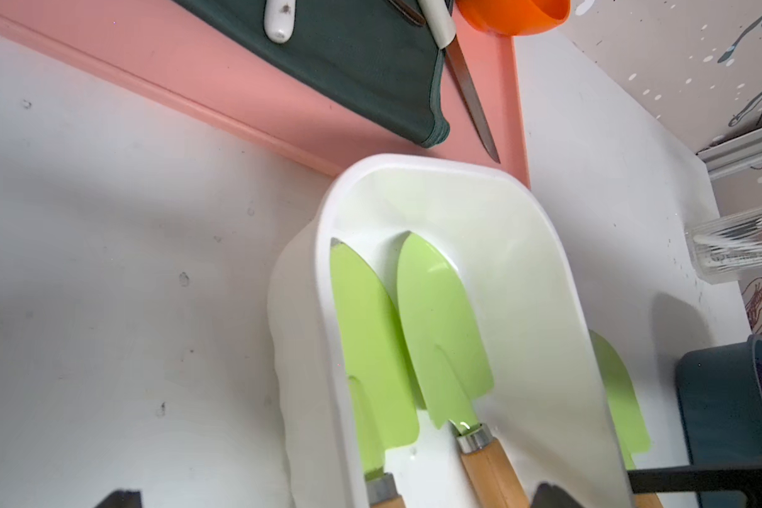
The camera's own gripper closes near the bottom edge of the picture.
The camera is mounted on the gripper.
Operator: Does the hand have to go higher or lower in its camera image to point at the box located at x=448, y=184?
Robot: Up
Operator: Question for the scene: gripper goes 80 millimetres ahead in its facing direction — is the box located at x=448, y=184 still beyond it? Reply YES or NO.
Robot: YES
Operator: How far is the box located at x=448, y=184 displaced sideways from the gripper fingers, in mm? No need to be exact. Write numbers in words.
Robot: Fifty-one millimetres to the right
